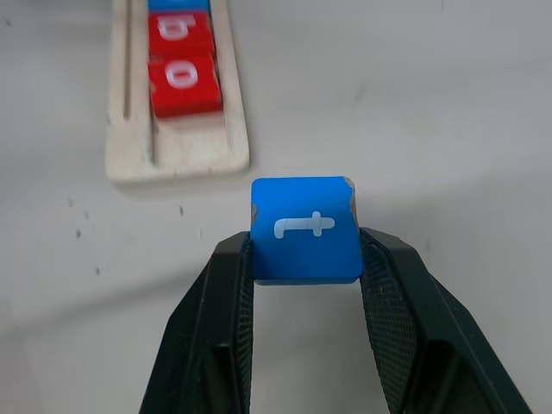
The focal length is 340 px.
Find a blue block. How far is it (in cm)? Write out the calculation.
Location: (305, 239)
Edges: (250, 232), (358, 228)
Apparent span = sqrt((358 - 250)^2 + (232 - 228)^2) = 108 px
Actual span: about 3.1 cm
Distance from the camera = focal length * actual span / apparent span = 340 * 3.1 / 108 = 9.8 cm
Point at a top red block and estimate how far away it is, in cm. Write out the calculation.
Location: (178, 34)
Edges: (149, 36), (211, 33)
Apparent span = sqrt((211 - 149)^2 + (36 - 33)^2) = 62 px
Actual span: about 3.1 cm
Distance from the camera = focal length * actual span / apparent span = 340 * 3.1 / 62 = 17.0 cm
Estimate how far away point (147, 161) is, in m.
0.15
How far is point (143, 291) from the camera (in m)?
0.14
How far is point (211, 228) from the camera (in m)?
0.15
